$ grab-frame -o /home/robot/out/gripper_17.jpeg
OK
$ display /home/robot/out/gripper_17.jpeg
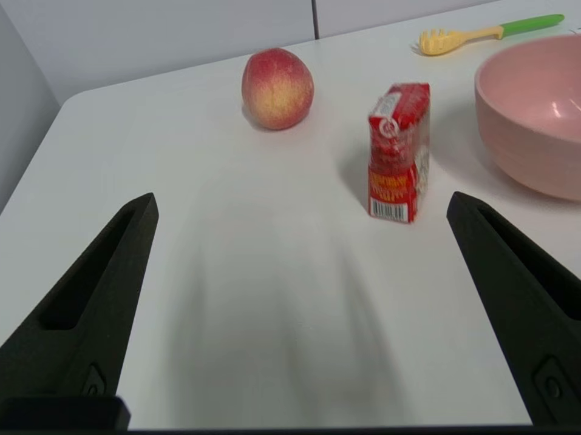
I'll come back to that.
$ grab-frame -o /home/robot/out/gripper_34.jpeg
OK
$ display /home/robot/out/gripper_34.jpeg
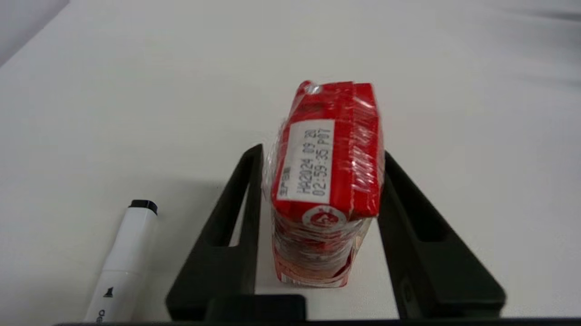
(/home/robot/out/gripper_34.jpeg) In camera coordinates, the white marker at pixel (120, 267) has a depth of 13.3 cm.
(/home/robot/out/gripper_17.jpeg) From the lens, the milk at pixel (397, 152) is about 25.2 cm away.
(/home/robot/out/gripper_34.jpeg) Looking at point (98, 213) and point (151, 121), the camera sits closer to point (98, 213).
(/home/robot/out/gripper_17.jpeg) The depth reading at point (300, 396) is 21.2 cm.
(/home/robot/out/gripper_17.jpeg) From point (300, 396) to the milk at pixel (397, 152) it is 15.8 cm.
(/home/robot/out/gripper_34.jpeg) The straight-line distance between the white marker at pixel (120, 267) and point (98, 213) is 4.3 cm.
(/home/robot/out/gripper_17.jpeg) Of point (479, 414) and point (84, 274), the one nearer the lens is point (84, 274).
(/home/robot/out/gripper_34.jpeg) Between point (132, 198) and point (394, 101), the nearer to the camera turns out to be point (132, 198).
